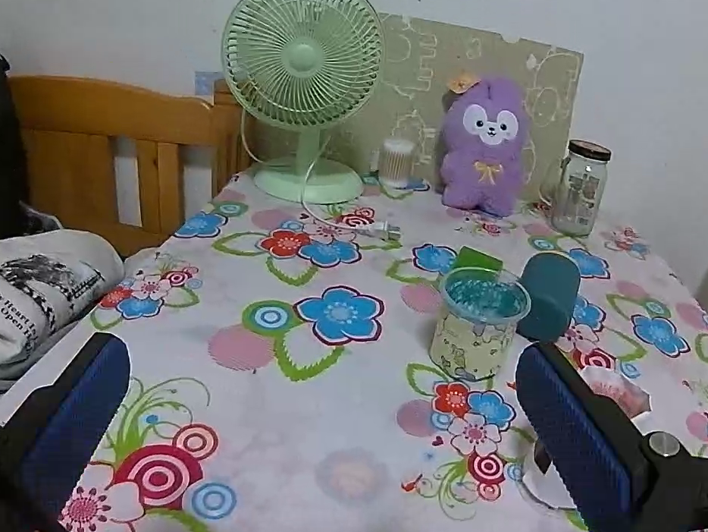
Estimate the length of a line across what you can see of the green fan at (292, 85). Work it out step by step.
Actual span ≈ 19.8 cm
Endpoints: (226, 79), (371, 93)
Span in the image = sqrt((371 - 226)^2 + (93 - 79)^2) = 146 px
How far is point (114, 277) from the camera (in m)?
0.71
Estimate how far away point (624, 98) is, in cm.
70.3
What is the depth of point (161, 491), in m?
0.23
